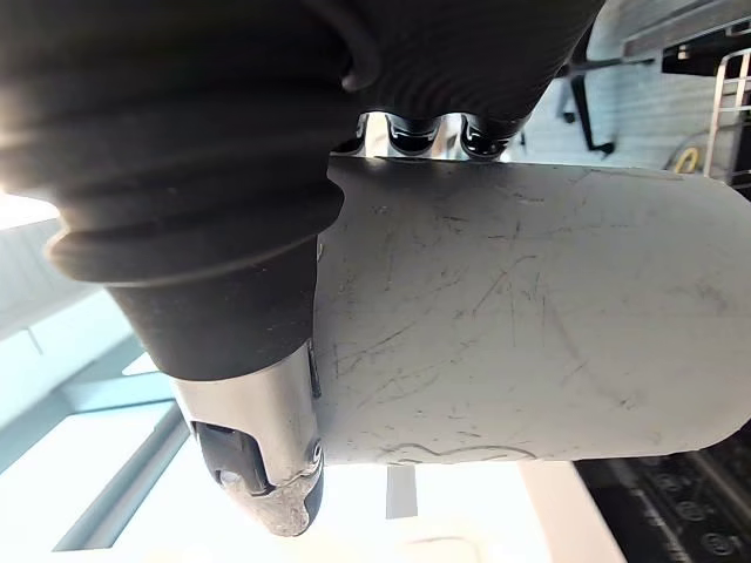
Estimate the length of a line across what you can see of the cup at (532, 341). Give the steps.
Physical span ≈ 7.2 cm
Edge pixels: (532, 164), (532, 458)
Apparent span = 458 − 164 = 294 px
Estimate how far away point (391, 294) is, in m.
0.074
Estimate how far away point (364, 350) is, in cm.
7.5
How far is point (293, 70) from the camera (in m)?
0.047
